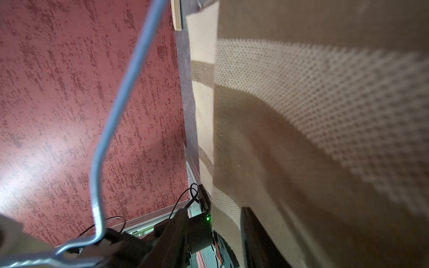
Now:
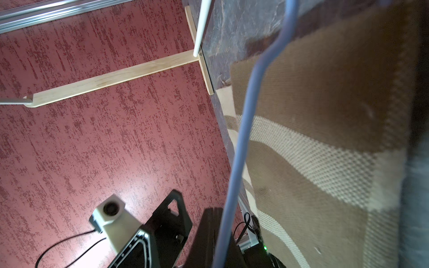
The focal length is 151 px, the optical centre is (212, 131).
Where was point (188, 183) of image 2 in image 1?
[130, 142]
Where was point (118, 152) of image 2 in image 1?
[17, 79]
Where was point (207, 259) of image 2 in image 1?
on the gripper
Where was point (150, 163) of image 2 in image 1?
[76, 106]
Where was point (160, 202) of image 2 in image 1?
[88, 159]
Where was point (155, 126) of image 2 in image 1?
[88, 56]
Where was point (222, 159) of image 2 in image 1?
[177, 121]
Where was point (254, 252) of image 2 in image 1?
[196, 222]
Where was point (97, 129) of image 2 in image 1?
out of view
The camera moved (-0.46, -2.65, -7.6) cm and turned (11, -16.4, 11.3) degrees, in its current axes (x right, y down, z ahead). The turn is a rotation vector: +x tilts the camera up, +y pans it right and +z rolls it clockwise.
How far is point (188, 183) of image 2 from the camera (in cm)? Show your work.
Same point in image 1: (130, 142)
Lens distortion: small
Corrected for the turn = (130, 142) rotated by (-11, 16.4, -11.3) degrees = (184, 180)
Parallax in x = 184 - 188 = -4 px, too small to triangulate
Depth by eye ≈ 63.2 cm
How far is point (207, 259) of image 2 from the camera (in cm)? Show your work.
Same point in image 1: it moves with the camera, so can't triangulate
Depth by eye ≈ 6.1 cm
